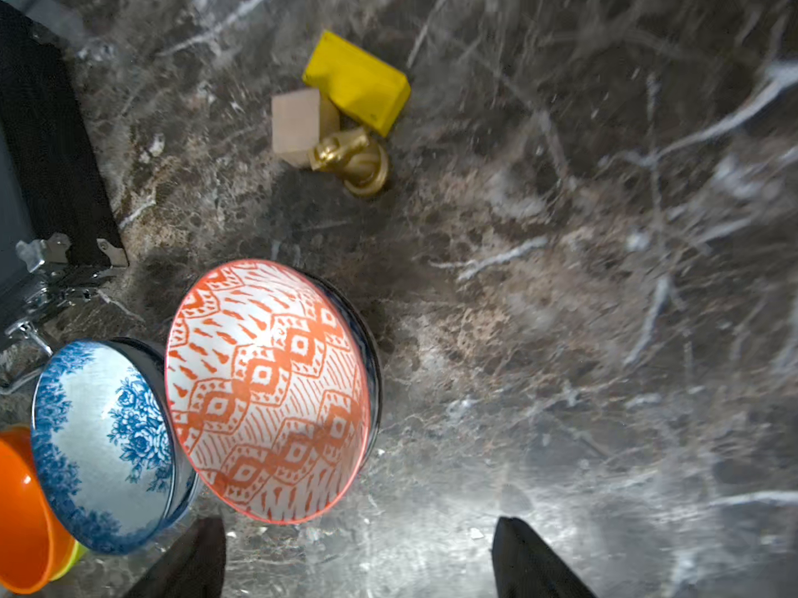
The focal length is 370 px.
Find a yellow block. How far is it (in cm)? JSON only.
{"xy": [361, 83], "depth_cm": 21.1}
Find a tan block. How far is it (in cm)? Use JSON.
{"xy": [305, 118], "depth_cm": 20.8}
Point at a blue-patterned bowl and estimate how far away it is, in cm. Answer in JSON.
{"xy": [101, 435], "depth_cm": 25.7}
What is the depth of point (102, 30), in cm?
29.7
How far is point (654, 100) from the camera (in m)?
0.177
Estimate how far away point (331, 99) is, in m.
0.218
